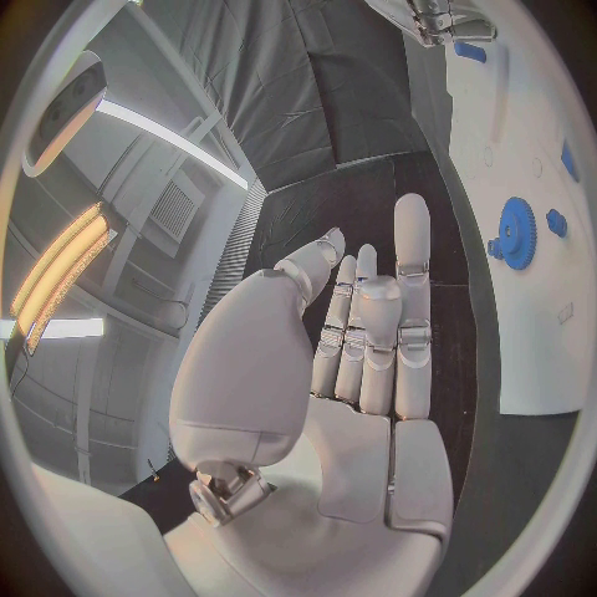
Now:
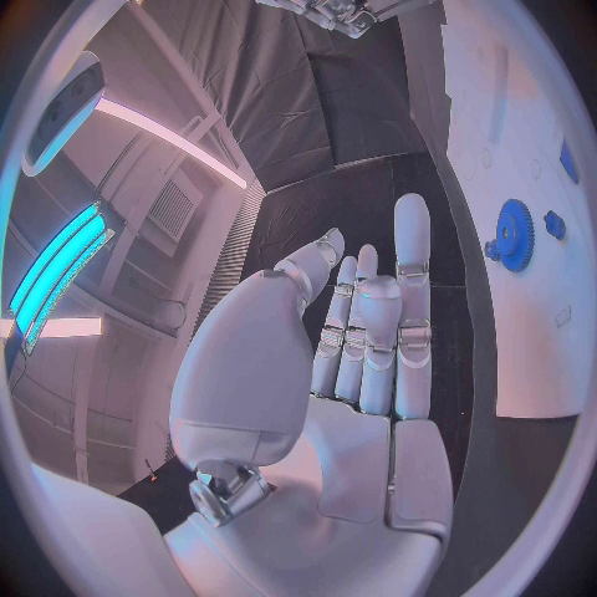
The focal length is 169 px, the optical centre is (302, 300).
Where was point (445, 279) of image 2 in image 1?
[447, 277]
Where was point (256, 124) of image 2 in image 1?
[257, 125]
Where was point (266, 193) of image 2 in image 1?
[268, 193]
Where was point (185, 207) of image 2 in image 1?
[187, 207]
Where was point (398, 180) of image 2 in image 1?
[399, 179]
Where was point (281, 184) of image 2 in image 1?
[283, 184]
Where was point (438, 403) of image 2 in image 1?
[441, 402]
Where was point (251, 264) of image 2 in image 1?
[253, 264]
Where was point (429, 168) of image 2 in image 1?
[431, 167]
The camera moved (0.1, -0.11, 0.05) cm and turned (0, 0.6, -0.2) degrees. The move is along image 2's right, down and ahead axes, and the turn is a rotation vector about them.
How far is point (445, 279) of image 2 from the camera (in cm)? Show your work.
Same point in image 1: (447, 277)
Lens distortion: too large to triangulate
Depth by eye ≈ 59.8 cm
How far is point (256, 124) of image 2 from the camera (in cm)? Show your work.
Same point in image 1: (257, 125)
Lens distortion: too large to triangulate
Depth by eye ≈ 90.1 cm
